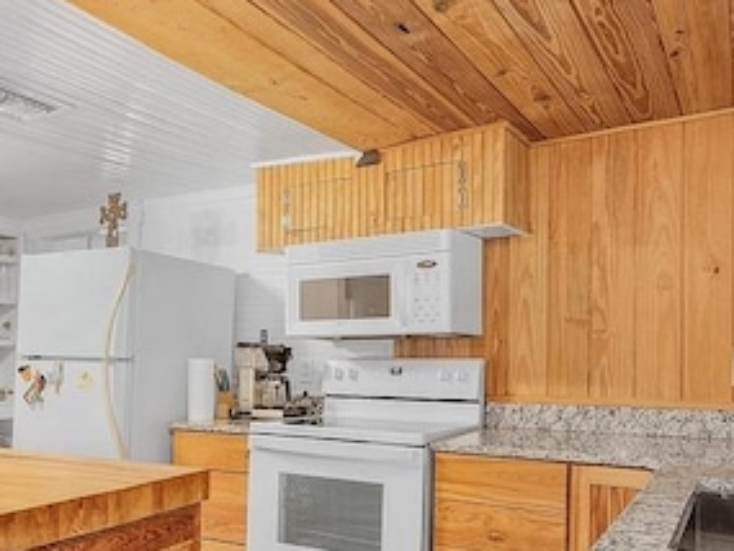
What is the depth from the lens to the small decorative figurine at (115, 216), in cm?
395.1
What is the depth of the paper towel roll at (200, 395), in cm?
355.7
